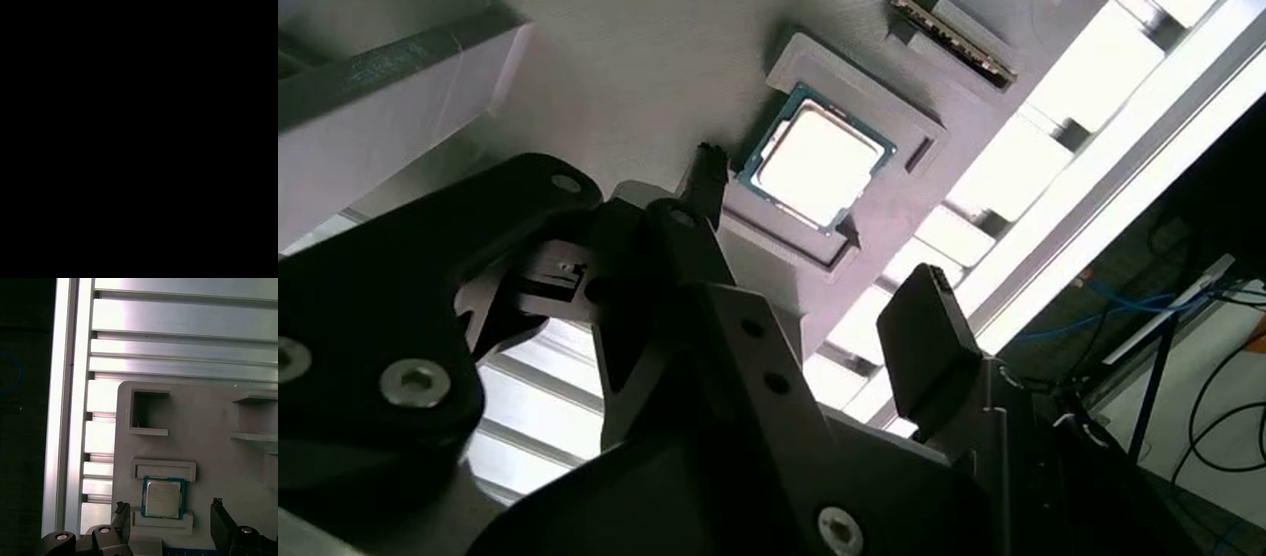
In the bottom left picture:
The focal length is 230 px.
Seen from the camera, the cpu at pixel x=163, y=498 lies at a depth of 7.9 in.
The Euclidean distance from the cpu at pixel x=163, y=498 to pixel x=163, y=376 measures 4.5 in.
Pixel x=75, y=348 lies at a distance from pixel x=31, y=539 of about 46.1 in.
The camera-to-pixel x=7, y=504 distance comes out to 44.0 in.
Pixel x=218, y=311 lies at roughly 8.6 in from the camera.
